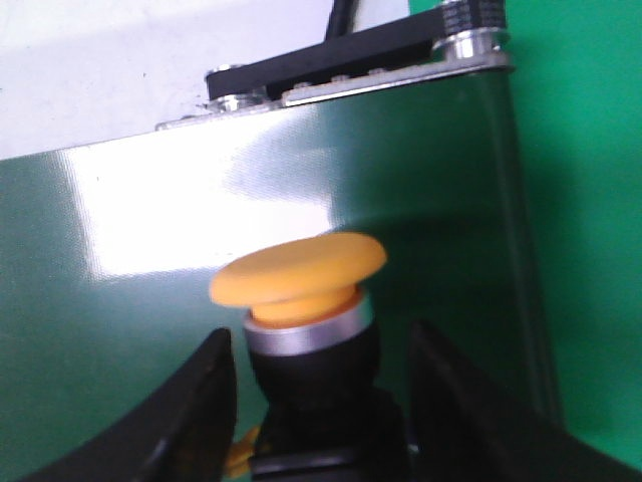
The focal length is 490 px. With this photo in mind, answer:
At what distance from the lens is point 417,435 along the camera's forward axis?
73 mm

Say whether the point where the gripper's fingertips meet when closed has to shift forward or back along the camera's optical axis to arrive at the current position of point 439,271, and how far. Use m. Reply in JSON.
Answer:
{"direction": "forward", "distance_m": 0.059}

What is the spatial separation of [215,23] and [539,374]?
0.725ft

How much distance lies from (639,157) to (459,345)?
135mm

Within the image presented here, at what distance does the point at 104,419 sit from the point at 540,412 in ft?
0.526

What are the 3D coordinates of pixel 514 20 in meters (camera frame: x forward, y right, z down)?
(0.238, 0.094, -0.099)

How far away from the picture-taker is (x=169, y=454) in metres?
0.070

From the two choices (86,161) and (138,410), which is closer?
(138,410)

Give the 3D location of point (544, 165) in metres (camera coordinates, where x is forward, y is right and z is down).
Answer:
(0.235, 0.107, -0.030)

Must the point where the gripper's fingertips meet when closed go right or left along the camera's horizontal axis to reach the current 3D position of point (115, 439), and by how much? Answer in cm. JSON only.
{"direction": "left", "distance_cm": 3.2}

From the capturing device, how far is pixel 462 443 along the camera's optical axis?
6.8cm

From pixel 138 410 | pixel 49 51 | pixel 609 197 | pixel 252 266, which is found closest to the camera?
pixel 138 410

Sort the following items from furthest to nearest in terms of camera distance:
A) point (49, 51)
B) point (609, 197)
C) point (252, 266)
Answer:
point (49, 51), point (609, 197), point (252, 266)

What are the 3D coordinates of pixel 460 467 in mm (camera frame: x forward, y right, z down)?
(62, 18, 30)

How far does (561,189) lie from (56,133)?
261 millimetres

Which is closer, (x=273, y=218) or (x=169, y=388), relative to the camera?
(x=169, y=388)

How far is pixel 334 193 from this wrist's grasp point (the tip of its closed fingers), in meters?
0.078

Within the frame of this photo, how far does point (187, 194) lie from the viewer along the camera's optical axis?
18.7cm

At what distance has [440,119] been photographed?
17.4cm

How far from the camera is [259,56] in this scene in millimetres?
255

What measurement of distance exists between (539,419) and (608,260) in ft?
0.614

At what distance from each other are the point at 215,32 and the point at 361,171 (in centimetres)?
13.3

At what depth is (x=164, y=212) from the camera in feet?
0.616

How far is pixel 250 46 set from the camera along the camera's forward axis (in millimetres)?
255

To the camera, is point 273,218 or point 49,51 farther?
point 49,51

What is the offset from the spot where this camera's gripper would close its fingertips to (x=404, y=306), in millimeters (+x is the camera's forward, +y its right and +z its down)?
(60, 28, -4)

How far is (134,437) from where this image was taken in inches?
2.82
